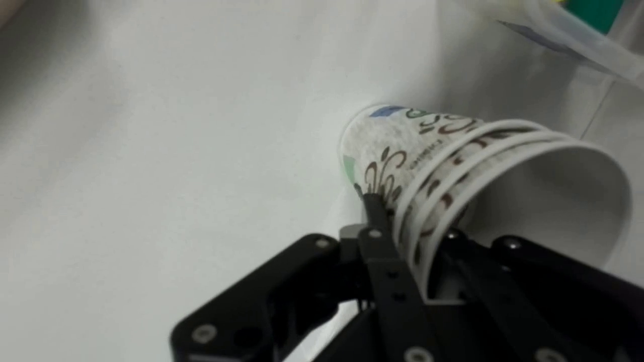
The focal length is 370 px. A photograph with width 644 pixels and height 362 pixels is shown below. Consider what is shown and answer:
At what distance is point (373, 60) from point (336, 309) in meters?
0.163

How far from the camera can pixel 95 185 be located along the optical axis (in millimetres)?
221

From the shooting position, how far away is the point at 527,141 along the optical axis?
0.133 meters

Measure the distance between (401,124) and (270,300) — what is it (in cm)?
12.7

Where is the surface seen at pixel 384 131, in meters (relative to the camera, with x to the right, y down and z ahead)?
(0.032, -0.027, 0.198)

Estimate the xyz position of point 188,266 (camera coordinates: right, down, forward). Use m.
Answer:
(-0.095, 0.059, 0.257)

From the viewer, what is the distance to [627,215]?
0.488ft

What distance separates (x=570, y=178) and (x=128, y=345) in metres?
0.299

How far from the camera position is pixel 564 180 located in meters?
0.164

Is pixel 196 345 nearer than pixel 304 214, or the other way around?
pixel 196 345

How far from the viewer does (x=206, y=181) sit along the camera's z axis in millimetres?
236

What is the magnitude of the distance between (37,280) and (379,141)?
232mm

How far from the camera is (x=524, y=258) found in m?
0.112

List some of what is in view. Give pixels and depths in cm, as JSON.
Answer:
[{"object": "nested cups", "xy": [402, 151], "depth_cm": 16.9}]

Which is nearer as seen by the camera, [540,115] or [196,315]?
[196,315]

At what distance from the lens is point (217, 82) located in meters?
0.215

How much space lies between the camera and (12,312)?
24.1 cm

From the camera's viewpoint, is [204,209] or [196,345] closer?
[196,345]
